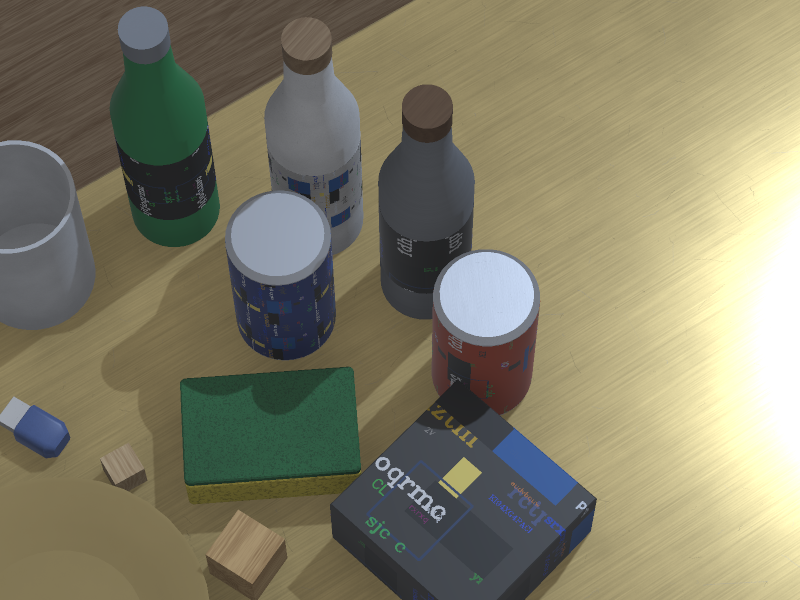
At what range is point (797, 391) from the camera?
1.636 meters

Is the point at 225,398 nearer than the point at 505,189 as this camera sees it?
Yes

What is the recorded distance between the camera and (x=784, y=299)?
1665 mm

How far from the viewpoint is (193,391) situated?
1.595 meters

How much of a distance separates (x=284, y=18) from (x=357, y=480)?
0.908 meters

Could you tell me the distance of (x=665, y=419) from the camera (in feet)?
5.340

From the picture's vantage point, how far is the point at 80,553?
62.41 inches

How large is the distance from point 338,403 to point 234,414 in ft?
0.218

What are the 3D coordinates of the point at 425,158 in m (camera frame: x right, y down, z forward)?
(0.015, -0.084, 1.490)

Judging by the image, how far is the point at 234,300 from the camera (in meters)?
1.611

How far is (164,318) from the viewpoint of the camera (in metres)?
1.661

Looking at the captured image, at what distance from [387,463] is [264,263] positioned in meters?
0.146

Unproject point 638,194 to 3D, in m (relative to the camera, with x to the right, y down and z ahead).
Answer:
(0.162, -0.072, 1.699)

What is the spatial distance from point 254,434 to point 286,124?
199 mm

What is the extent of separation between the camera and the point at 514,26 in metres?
1.757

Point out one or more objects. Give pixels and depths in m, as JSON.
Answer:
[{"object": "bottle", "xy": [316, 132], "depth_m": 1.541}, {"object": "box", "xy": [462, 508], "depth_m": 1.538}]

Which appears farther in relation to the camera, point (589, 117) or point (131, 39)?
point (589, 117)
